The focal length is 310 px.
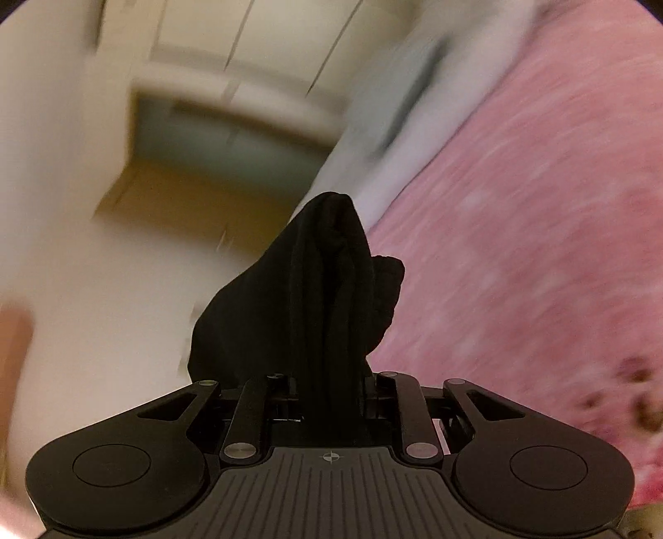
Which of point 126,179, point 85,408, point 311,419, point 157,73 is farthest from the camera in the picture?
point 126,179

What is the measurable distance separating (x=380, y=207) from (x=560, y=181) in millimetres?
607

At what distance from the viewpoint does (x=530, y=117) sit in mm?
425

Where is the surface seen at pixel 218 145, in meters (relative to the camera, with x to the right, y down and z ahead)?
(-1.045, -1.307, 2.489)

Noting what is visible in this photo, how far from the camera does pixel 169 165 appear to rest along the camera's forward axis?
2.43 m

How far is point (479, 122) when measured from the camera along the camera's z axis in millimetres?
559

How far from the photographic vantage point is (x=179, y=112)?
2123mm

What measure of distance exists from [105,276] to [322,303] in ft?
7.64

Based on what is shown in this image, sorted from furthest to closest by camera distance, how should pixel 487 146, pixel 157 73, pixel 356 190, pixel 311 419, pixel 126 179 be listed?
pixel 126 179 > pixel 157 73 > pixel 356 190 > pixel 487 146 > pixel 311 419

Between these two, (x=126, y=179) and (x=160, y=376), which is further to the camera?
(x=126, y=179)

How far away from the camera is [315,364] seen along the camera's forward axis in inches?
3.53

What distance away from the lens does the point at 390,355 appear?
28.18 inches

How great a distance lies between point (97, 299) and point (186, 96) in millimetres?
1632

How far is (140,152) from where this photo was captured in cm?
239.0

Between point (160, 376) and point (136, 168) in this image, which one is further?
point (136, 168)

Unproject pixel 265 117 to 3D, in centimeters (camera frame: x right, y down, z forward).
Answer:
(-50.4, -129.0, 206.2)

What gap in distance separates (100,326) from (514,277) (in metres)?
2.21

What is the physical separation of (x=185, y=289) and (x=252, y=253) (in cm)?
58.1

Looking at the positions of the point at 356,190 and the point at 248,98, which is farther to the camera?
the point at 248,98

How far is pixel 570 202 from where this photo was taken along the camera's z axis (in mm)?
347

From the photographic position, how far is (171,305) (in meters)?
1.93

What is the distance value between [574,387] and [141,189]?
9.366ft

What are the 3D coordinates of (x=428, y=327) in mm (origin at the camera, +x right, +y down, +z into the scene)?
(198, 82, 609)
